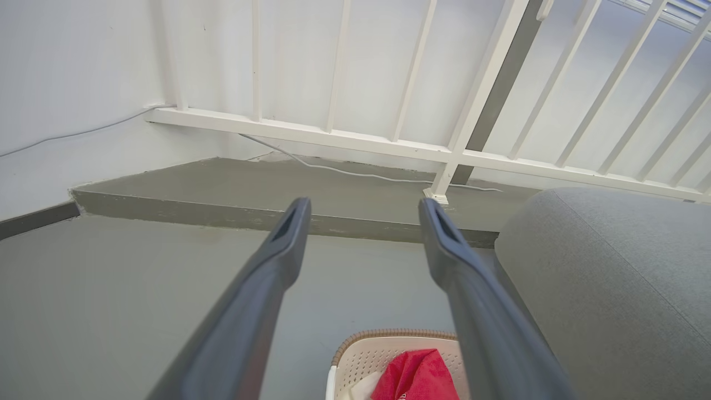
closer to viewer the point at 76,52 vs the point at 309,164: The point at 76,52.
closer to viewer the point at 321,36 vs the seat at pixel 611,278: The seat at pixel 611,278.
closer to viewer the point at 422,320 vs the basket at pixel 356,361: The basket at pixel 356,361.
closer to viewer the point at 496,313 vs the point at 102,104: The point at 496,313.
